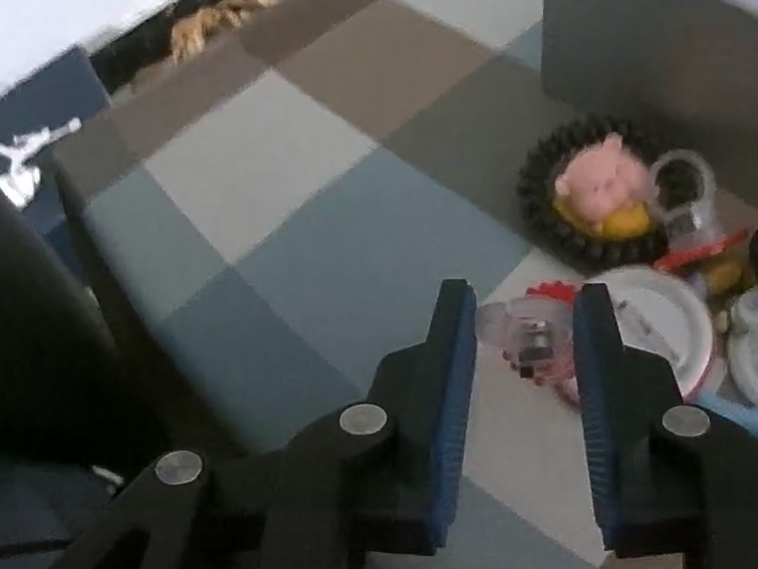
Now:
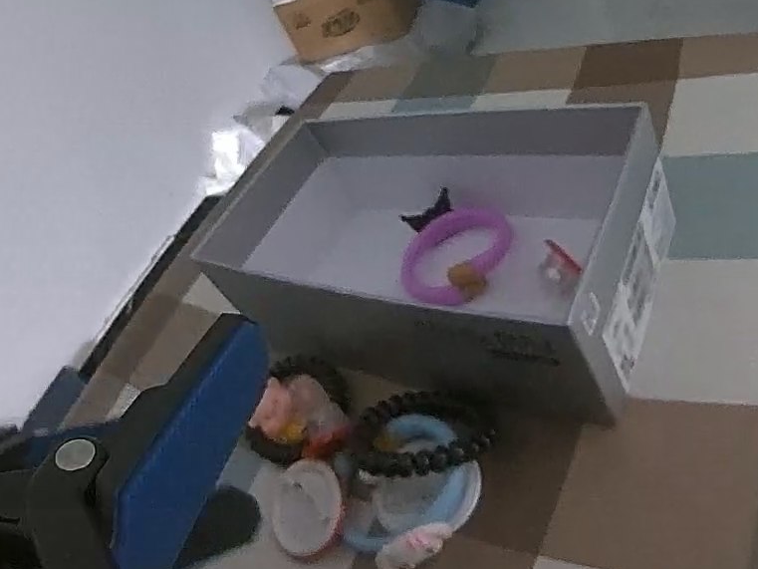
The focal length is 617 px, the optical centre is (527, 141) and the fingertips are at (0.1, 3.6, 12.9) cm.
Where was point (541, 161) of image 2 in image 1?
out of view
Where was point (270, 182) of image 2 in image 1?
out of view
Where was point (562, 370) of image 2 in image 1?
out of view
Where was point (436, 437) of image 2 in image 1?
out of view
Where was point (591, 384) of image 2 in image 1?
out of view
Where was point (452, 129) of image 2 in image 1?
out of view
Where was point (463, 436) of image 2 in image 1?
out of view
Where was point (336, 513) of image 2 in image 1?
[703, 355]
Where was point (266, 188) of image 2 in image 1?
out of view
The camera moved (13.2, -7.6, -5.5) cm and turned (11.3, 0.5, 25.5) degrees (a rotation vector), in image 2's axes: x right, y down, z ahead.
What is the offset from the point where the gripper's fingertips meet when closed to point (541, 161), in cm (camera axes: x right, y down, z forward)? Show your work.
In image 1: out of view, so can't triangulate
Estimated depth ~ 25.9 cm
Right of the camera = (x - centre x) * depth / focal length = (541 - 527) * 25.9 / 617 = 0.6 cm
Down from the camera = (y - centre y) * depth / focal length = (161 - 141) * 25.9 / 617 = 0.8 cm
From the fingertips = (right, down, depth) - fingertips = (0.6, 0.8, 25.9) - (0.1, 3.6, 12.9) = (0.5, -2.8, 13.0) cm
Between the fingers? no
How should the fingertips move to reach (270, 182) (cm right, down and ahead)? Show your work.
In image 1: out of view, so can't triangulate
Estimated depth ~ 28.4 cm
Right of the camera ~ -12.7 cm
Down from the camera ~ 2.0 cm
From the fingertips = (right, down, depth) - fingertips = (-12.7, 2.0, 28.4) - (0.1, 3.6, 12.9) = (-12.8, -1.6, 15.5) cm
Between the fingers? no
